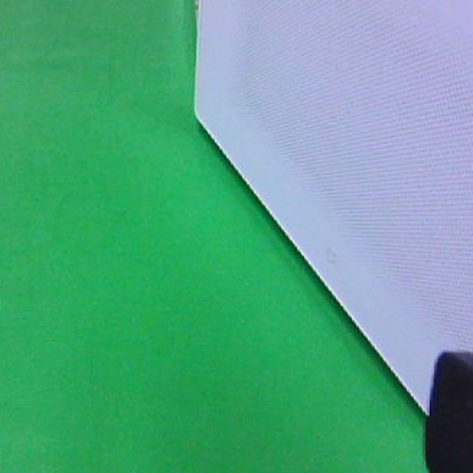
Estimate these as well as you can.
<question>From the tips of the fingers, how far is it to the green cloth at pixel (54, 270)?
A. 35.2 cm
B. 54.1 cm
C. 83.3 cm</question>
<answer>A</answer>
